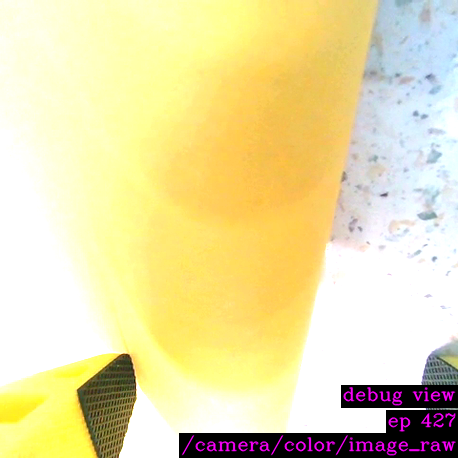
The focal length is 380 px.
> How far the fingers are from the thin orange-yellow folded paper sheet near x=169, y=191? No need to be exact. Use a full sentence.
From the end effector fingertips to the thin orange-yellow folded paper sheet near x=169, y=191 it is 52 mm.
